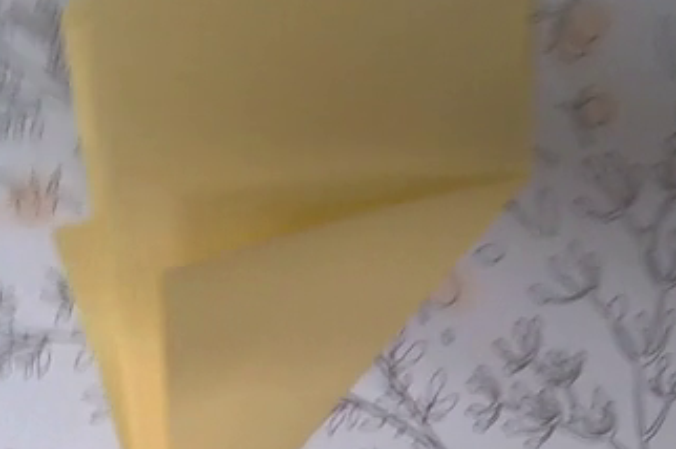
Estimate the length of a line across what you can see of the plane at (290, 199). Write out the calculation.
Real span ≈ 9.6 cm
Edge pixels: (91, 199), (507, 199)
Apparent span = 507 − 91 = 416 px
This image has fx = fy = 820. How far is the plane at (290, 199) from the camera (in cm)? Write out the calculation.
Depth = focal length × real span ÷ apparent span = 820 × 9.6 ÷ 416 = 18.9 cm
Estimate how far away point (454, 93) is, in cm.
18.9
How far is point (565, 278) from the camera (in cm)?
19.7
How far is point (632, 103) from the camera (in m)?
0.192
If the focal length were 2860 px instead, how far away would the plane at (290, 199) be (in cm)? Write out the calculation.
Depth = focal length × real span ÷ apparent span = 2860 × 9.6 ÷ 416 = 66.0 cm
